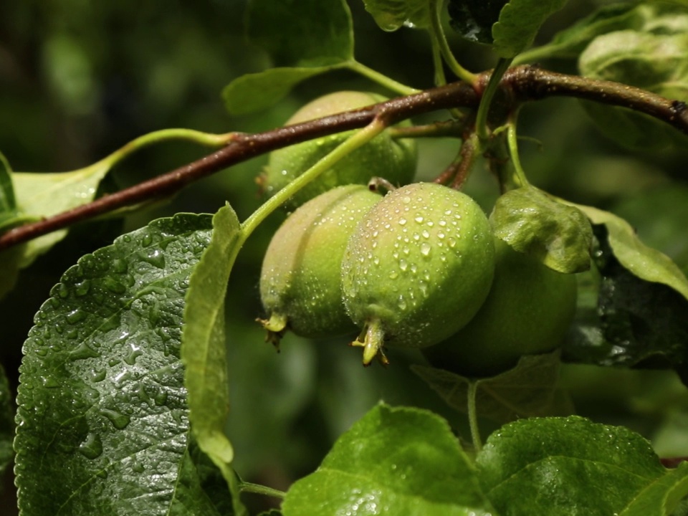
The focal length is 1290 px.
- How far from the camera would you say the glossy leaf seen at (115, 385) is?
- Approximately 273 millimeters.
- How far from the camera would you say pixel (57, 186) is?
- Approximately 362 millimeters.
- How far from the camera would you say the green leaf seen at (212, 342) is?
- Approximately 251 millimeters.
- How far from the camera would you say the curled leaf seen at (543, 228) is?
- Approximately 272 millimeters.
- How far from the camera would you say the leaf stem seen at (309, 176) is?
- Approximately 291 millimeters.
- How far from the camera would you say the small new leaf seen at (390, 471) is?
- Approximately 248 millimeters.
